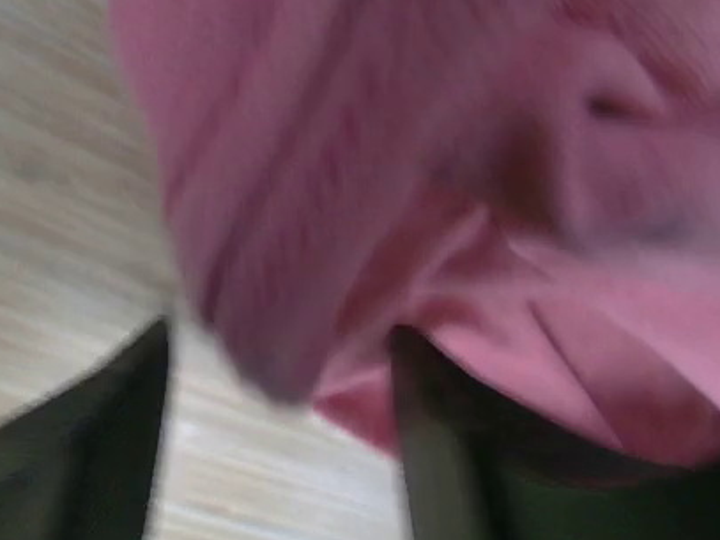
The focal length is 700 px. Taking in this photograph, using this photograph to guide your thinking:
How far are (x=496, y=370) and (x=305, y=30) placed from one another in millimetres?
93

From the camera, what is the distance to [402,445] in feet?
0.41

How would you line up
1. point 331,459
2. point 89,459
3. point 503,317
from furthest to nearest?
1. point 331,459
2. point 503,317
3. point 89,459

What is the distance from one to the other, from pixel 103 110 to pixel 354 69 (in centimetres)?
4.5

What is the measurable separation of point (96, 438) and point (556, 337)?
11.0 centimetres

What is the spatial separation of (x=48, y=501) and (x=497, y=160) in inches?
3.28

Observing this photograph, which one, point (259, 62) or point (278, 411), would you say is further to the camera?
point (278, 411)

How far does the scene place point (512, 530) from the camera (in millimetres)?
68

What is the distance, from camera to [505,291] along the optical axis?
144 mm

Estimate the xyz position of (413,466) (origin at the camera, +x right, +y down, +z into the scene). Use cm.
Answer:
(0.9, 3.2, 11.7)

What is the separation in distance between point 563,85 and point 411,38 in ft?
0.08

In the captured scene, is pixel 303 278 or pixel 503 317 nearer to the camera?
pixel 303 278

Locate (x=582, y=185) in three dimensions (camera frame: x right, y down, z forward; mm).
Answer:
(35, -13, 112)

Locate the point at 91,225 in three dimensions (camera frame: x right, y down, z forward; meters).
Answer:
(-0.052, -0.009, 0.130)

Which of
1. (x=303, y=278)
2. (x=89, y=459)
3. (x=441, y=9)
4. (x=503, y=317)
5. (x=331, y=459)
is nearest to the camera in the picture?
(x=89, y=459)

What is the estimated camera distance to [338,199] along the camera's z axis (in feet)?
0.38

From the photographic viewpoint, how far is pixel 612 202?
113 mm

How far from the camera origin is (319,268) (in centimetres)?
12.2

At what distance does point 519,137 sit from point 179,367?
0.09 metres

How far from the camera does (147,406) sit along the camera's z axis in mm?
112

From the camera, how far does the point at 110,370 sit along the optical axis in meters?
0.11

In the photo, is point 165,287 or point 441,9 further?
point 165,287

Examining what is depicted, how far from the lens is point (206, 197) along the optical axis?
119mm
